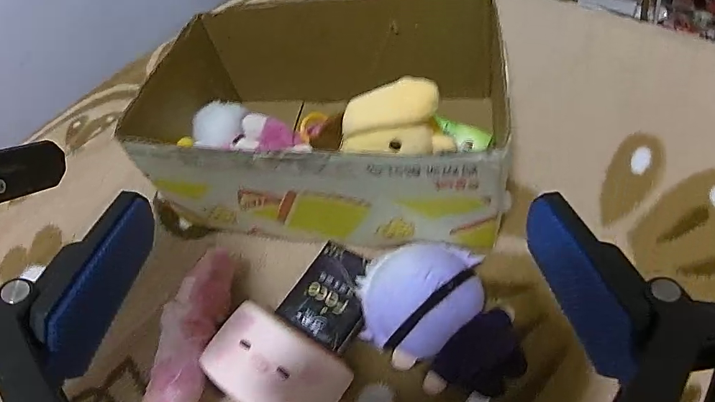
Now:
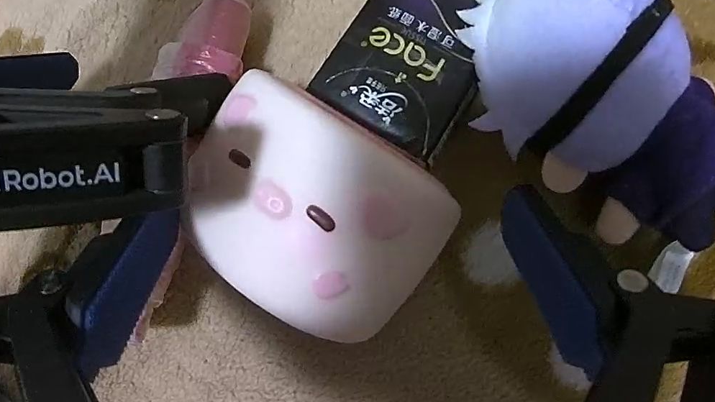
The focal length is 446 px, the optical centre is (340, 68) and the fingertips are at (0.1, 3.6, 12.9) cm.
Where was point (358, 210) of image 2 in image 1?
[299, 371]
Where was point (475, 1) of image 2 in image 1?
[364, 272]
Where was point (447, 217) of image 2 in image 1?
[346, 378]
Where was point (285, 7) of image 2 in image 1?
[260, 259]
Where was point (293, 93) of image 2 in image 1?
[267, 315]
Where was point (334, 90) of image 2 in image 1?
[289, 314]
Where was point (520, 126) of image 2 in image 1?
[382, 336]
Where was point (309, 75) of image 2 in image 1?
[276, 304]
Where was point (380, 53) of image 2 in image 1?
[314, 297]
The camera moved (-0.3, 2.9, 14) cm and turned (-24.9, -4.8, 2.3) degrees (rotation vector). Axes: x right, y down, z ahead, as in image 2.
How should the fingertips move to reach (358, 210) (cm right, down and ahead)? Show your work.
In image 1: (299, 371)
Lens distortion: too large to triangulate
Depth ≈ 9.9 cm
Right of the camera = (x - centre x) * depth / focal length = (358 - 340) * 9.9 / 446 = 0.4 cm
Down from the camera = (y - centre y) * depth / focal length = (210 - 68) * 9.9 / 446 = 3.2 cm
Offset = (right, down, depth) - fingertips = (0.4, 3.2, 9.9) - (0.1, 3.6, 12.9) = (0.3, -0.4, -3.0) cm
Would closing now pinch that exact spot? maybe
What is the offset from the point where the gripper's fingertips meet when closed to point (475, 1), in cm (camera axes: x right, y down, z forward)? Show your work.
In image 1: (364, 272)
Lens distortion: noticeable, but triangulation still works here
Without the rotation = (364, 272) rotated by (24.9, 4.8, -2.3) degrees = (402, 64)
Disparity in x = 402 - 475 = -73 px
Pixels from centre = 402 - 340 = 62 px
Depth = (focal length * move right - pixels from centre * move ahead) / disparity = (446 * (-0.3) - 62 * 14) / (-73) = (-133.8 - 868) / (-73) = -1001.8 / (-73) = 13.7 cm
Right of the camera ≈ 4.3 cm
Down from the camera ≈ -2.1 cm
Offset = (right, down, depth) - fingertips = (4.3, -2.1, 13.7) - (0.1, 3.6, 12.9) = (4.2, -5.7, 0.8) cm
Would closing now pinch that exact spot? no
